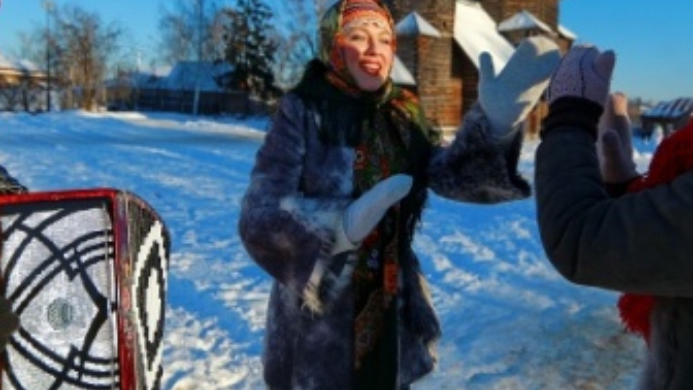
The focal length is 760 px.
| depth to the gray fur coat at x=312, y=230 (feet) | 4.9 |
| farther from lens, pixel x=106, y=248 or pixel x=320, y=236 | pixel x=320, y=236 |
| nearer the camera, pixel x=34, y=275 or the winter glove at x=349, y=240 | pixel x=34, y=275 |
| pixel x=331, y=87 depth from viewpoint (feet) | 5.6 |
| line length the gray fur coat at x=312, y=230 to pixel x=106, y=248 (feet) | 1.4 |
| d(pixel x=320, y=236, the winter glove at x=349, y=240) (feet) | 0.2 |
